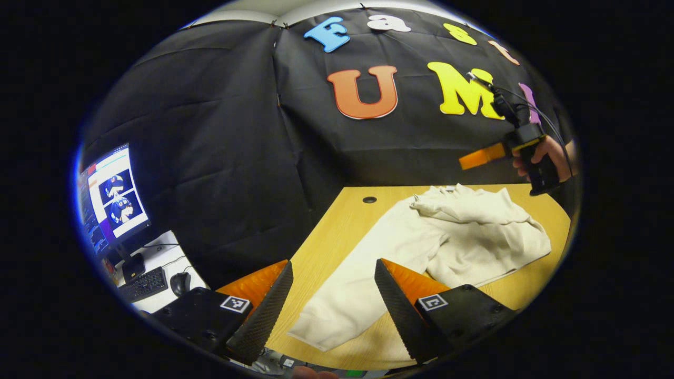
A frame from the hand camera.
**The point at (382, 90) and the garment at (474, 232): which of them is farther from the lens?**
the point at (382, 90)

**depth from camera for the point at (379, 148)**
approximately 66.3 centimeters

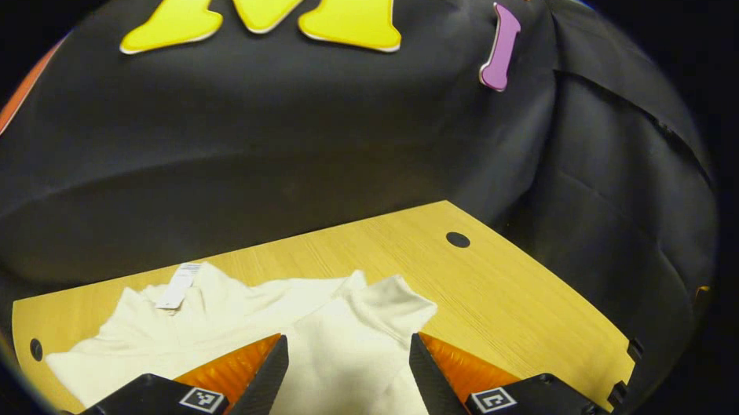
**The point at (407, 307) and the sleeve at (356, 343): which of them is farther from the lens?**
the point at (407, 307)

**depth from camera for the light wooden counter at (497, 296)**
approximately 32.9 centimeters

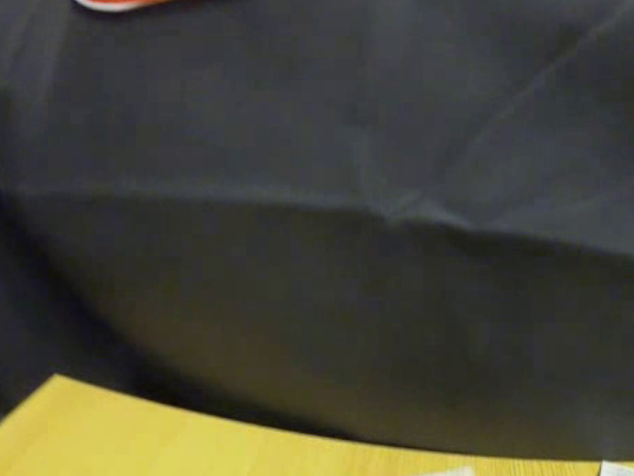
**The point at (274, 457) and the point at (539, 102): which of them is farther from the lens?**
the point at (274, 457)

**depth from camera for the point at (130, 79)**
approximately 23.9 centimeters

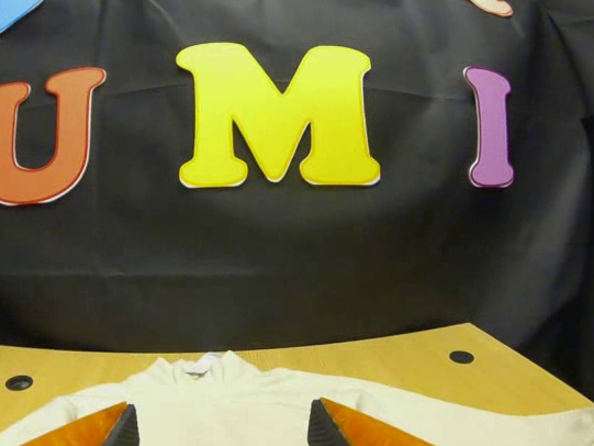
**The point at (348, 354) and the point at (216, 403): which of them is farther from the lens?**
the point at (348, 354)

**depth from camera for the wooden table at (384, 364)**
approximately 55.1 centimeters

